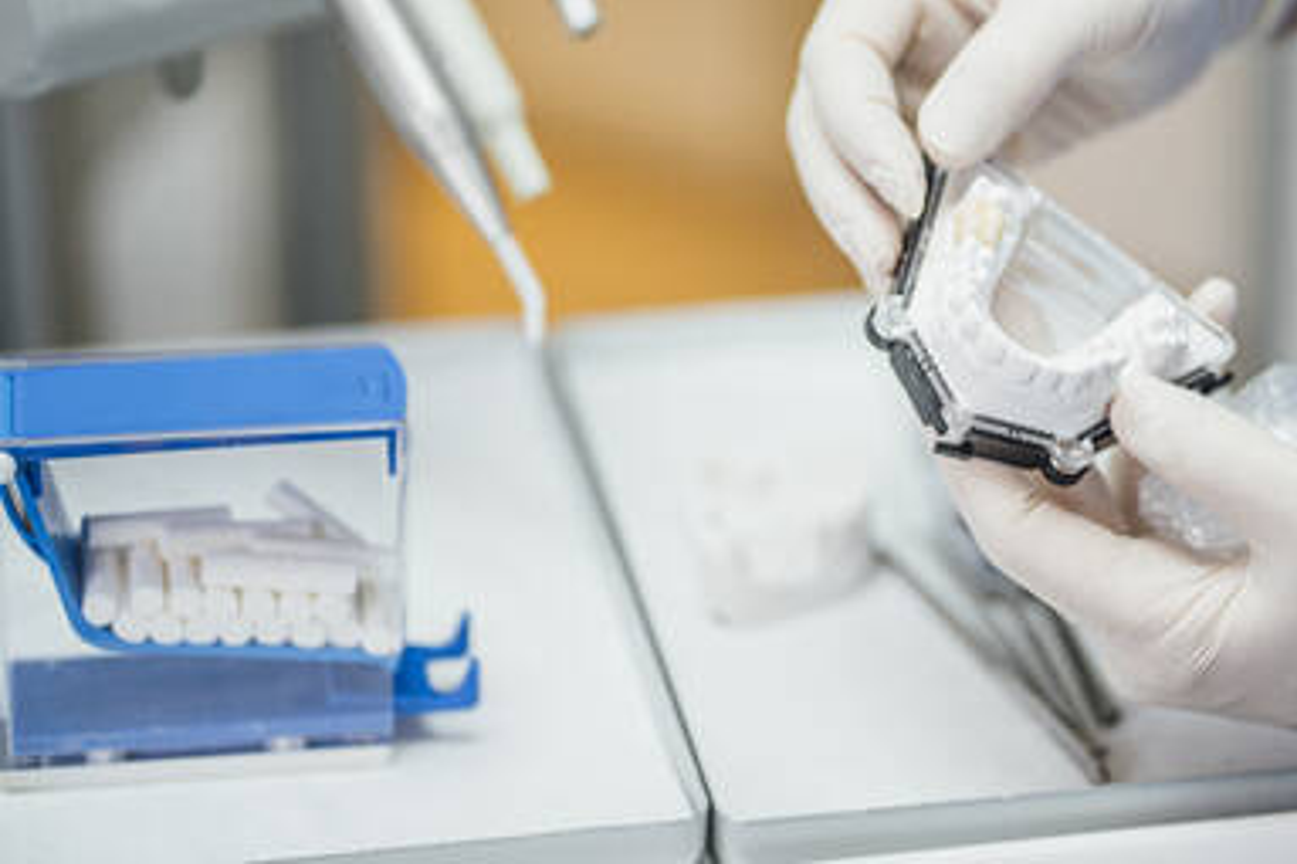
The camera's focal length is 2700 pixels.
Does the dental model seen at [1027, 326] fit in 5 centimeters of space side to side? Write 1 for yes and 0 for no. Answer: 0
